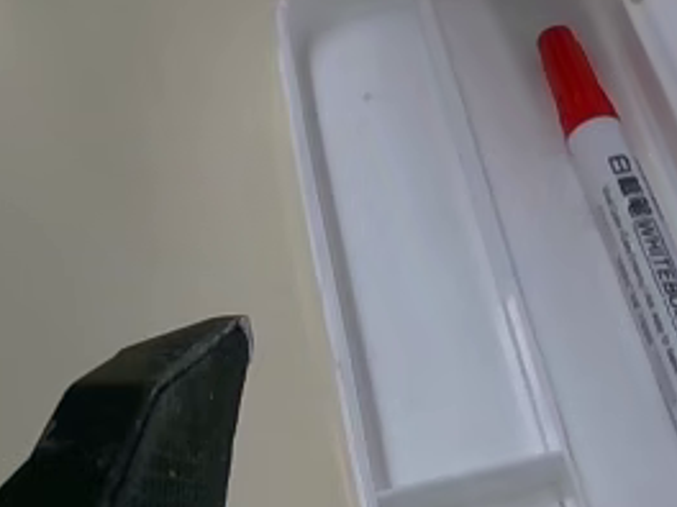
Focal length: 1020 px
The actual distance between the spot at pixel [283, 62] and the spot at pixel [314, 126] is close to 0.7 inches.
The image puts the spot at pixel [639, 364] at a depth of 8.3 inches.
A string stretched from the spot at pixel [639, 364] to the spot at pixel [60, 139] would measure 5.9 inches.
From the lens, the spot at pixel [573, 377] is about 8.4 inches away.
Of the pair the spot at pixel [293, 377] and the spot at pixel [283, 62], the one farther out is the spot at pixel [283, 62].
The camera's distance to the spot at pixel [60, 139] comes out to 10.1 inches.
